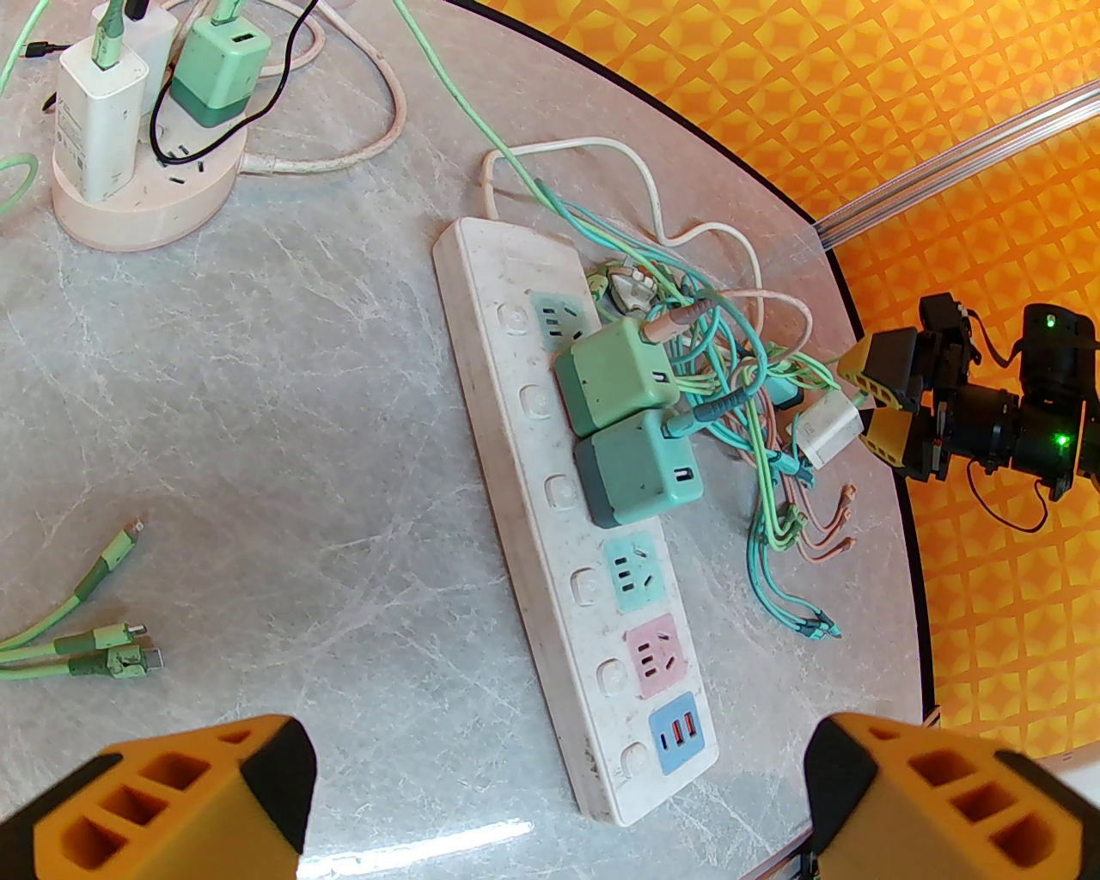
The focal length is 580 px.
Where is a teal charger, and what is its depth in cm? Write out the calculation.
Pixel: (636, 472)
Endpoints: (582, 483), (692, 449)
Size in the image = √((692 - 582)² + (483 - 449)²) = 115 px
Actual size ≈ 5.0 cm
Distance = focal length · actual size / size in the image = 580 · 5.0 / 115 = 25.2 cm
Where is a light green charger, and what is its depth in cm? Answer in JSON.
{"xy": [223, 56], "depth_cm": 15.4}
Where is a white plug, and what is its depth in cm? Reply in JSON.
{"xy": [830, 423], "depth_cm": 41.4}
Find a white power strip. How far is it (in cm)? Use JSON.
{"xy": [597, 594], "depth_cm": 24.4}
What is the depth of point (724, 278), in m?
0.471
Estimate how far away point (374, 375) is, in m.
0.244
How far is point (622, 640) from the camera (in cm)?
24.8
